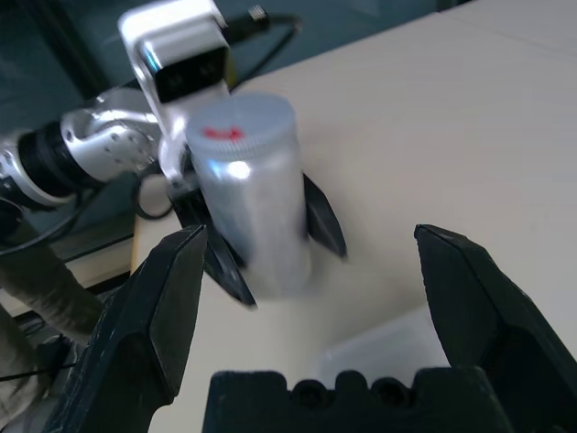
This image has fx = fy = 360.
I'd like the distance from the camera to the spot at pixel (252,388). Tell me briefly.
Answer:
Roughly 6.1cm from the viewpoint.
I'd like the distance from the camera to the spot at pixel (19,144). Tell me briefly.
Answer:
Roughly 28.7cm from the viewpoint.
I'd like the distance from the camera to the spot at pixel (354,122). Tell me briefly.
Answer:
Roughly 54.4cm from the viewpoint.
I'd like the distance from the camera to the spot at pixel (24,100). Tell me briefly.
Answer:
Roughly 108.2cm from the viewpoint.
